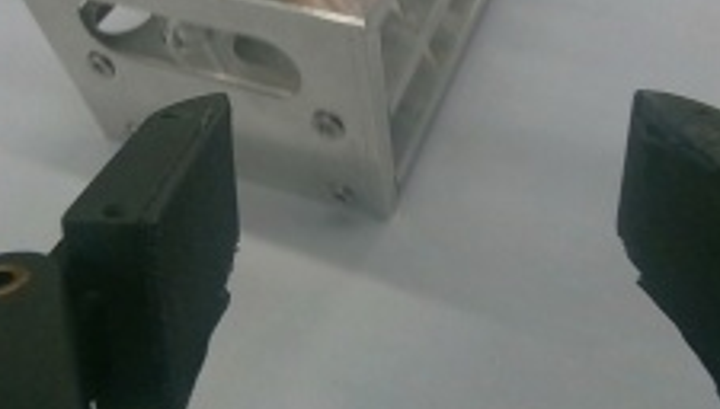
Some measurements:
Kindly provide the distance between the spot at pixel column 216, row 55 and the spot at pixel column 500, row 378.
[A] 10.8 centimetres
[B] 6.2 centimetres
A
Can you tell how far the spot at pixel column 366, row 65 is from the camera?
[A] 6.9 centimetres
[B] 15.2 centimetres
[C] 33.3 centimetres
B
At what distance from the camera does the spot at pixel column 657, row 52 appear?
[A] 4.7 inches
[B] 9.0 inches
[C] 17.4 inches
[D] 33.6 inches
B
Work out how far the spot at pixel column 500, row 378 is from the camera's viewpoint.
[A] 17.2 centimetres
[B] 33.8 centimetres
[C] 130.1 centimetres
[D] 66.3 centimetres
A
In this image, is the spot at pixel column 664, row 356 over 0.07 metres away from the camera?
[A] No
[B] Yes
B
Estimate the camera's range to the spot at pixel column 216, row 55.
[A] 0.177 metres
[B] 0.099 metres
A
